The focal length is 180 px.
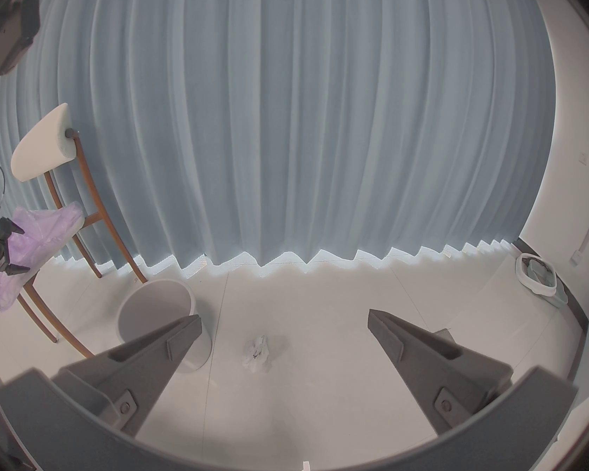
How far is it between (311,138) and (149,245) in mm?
830

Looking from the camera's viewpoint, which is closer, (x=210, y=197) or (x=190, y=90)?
(x=190, y=90)

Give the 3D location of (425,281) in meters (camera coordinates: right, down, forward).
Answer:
(0.595, 0.210, 0.713)

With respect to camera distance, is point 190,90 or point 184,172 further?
point 184,172

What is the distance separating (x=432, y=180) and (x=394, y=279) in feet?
1.478

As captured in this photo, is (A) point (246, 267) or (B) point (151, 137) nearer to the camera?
(B) point (151, 137)

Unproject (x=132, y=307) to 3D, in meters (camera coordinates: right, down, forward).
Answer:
(-0.443, 0.205, 0.373)

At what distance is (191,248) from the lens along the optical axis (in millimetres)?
752

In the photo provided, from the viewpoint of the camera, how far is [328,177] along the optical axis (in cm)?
62.3

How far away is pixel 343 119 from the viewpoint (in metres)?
0.502

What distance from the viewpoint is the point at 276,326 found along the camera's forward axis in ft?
1.933

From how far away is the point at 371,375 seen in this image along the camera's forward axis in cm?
44.0

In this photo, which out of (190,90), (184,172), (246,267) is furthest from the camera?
(246,267)

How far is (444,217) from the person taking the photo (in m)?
0.745

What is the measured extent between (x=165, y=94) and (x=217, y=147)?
10.78 inches

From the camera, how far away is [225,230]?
72.4 centimetres

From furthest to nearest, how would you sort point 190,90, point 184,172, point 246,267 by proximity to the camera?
1. point 246,267
2. point 184,172
3. point 190,90

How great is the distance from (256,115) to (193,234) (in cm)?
56.1

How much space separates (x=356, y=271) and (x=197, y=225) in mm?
732

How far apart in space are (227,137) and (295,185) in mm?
297

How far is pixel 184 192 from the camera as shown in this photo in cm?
63.6

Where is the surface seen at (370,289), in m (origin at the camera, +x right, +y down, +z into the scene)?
(0.313, 0.222, 0.709)

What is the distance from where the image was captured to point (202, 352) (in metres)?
0.448
